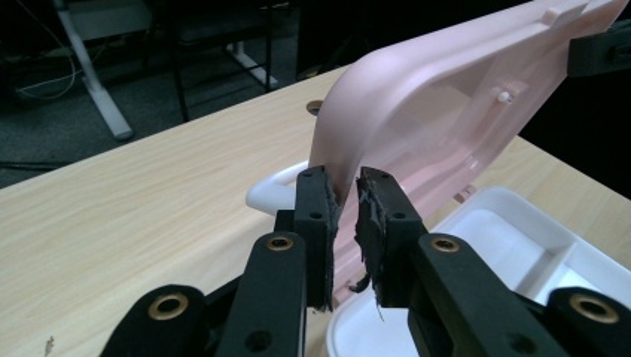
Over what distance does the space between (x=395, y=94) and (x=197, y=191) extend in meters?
0.367

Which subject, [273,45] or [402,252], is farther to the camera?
[273,45]

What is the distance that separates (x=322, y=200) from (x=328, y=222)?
11mm

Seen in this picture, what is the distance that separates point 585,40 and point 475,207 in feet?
0.497

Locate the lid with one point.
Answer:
(448,112)

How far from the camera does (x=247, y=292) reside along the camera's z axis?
2.24 inches

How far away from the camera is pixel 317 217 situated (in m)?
0.081

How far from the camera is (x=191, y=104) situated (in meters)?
1.523

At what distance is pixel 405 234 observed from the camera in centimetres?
7.5

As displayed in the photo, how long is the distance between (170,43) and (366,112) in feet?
4.102

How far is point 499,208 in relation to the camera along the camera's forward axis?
0.293 m

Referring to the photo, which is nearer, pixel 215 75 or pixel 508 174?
pixel 508 174

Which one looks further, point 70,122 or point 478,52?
point 70,122

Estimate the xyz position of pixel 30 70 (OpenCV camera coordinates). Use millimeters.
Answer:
(-1393, -529, 1567)

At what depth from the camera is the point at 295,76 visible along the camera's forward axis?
1778mm

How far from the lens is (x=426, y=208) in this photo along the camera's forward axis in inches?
10.85

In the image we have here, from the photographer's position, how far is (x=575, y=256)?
257mm

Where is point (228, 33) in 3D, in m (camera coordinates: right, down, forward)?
(-0.323, -0.539, 1.191)
